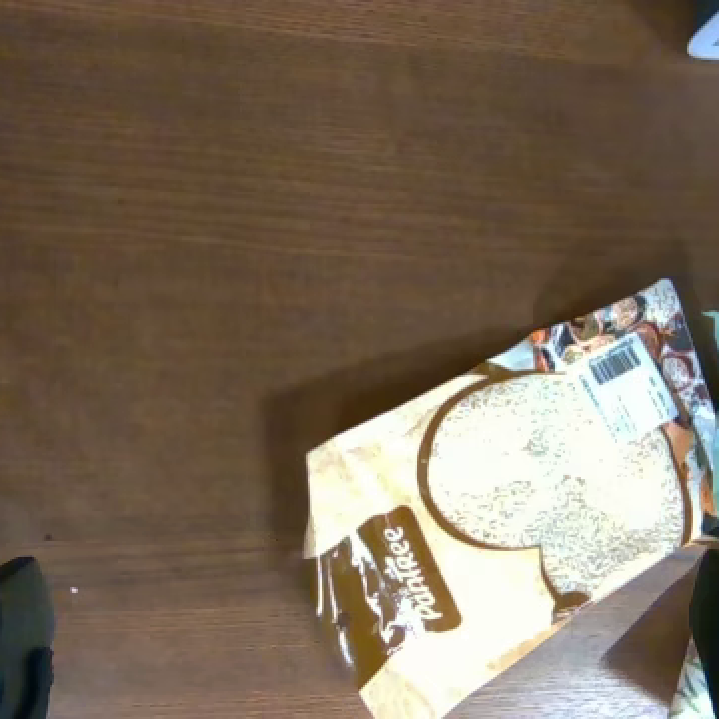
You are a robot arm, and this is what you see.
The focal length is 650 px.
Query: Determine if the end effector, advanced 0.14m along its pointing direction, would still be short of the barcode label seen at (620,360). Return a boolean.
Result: True
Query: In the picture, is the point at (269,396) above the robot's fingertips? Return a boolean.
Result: True
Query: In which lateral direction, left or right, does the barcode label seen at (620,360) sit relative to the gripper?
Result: Right
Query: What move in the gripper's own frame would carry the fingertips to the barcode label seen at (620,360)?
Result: 0.125m right; 0.074m down; 0.228m forward
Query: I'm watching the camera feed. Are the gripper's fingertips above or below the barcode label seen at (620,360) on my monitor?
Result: Below
